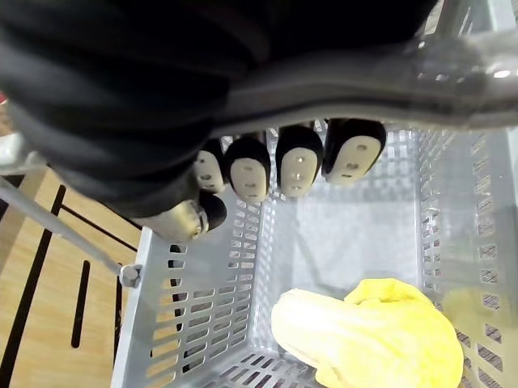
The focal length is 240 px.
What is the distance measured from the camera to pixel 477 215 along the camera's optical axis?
14.7cm

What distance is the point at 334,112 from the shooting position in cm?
6.2

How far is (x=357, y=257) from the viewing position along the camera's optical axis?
309 millimetres

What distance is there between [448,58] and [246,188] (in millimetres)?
74

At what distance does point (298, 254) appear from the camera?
342 millimetres

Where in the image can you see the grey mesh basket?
[202,323]

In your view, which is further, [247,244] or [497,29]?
[247,244]

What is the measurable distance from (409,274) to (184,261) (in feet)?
0.827

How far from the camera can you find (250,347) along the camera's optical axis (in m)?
0.324

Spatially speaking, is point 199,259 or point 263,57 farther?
point 199,259

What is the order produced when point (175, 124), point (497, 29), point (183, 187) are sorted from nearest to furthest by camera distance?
point (175, 124) → point (183, 187) → point (497, 29)

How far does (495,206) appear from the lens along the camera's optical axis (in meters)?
0.128

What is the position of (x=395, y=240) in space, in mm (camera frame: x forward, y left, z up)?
(297, -174, -45)

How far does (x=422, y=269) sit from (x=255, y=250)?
201 millimetres

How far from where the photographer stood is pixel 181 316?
22.9 cm

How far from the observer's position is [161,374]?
208 millimetres

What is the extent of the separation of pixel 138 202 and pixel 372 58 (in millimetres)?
69

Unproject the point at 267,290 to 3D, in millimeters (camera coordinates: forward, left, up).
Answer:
(344, -21, -123)
